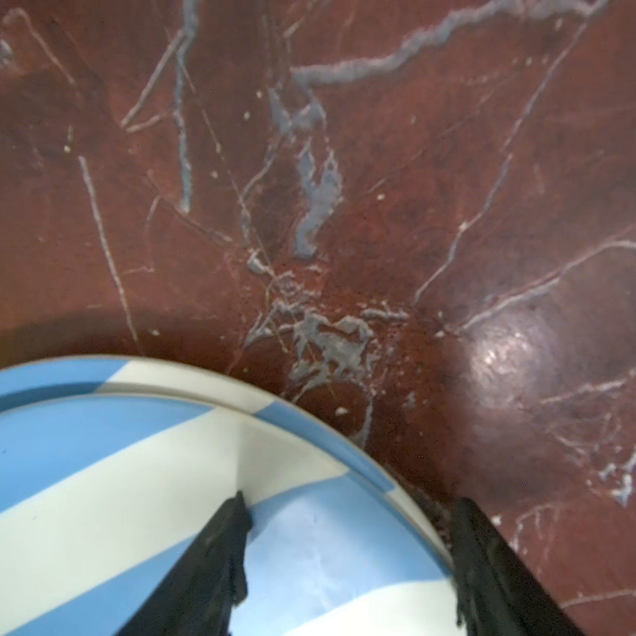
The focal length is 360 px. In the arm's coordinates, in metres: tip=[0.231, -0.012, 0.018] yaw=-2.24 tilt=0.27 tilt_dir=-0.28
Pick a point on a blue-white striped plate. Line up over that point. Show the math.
Blue-white striped plate: at (31, 524)
Where the gripper would land: (341, 515)
Gap right in the picture ≈ -0.089 m
Gap up in the picture ≈ -0.009 m
Picture right, in the arm's axes = (cos(yaw), sin(yaw)) = (cos(-2.24), sin(-2.24)) = (-0.620, -0.784)
Picture up, in the arm's axes = (-sin(yaw), cos(yaw)) = (0.784, -0.620)
Move = gap right × picture right + gap up × picture up = -0.089 × (-0.620, -0.784) + (-0.009) × (0.784, -0.620) = (0.048, 0.075) m
Target = tip + move = (0.231, -0.012) + (0.048, 0.075) = (0.279, 0.063) m
Distance to move = √(0.048² + 0.075²) = 0.089 m
Lined up to begin with (within 0.02 m)? 0.089 ≥ 0.02, so no
